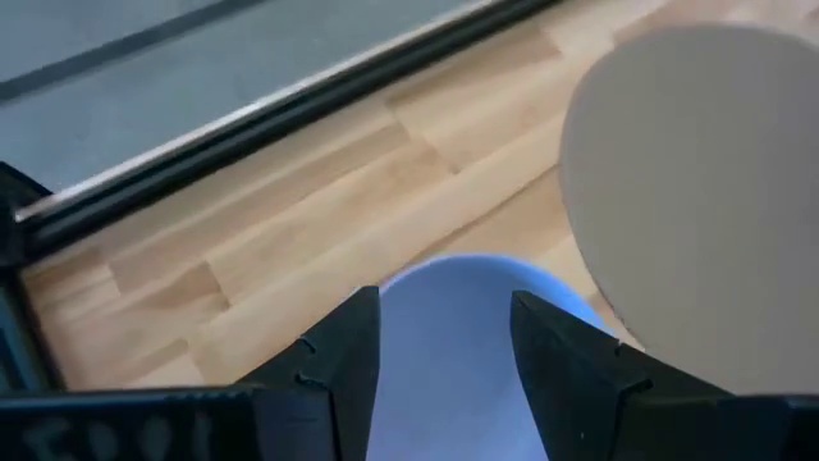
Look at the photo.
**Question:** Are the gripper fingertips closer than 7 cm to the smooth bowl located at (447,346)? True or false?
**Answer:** False.

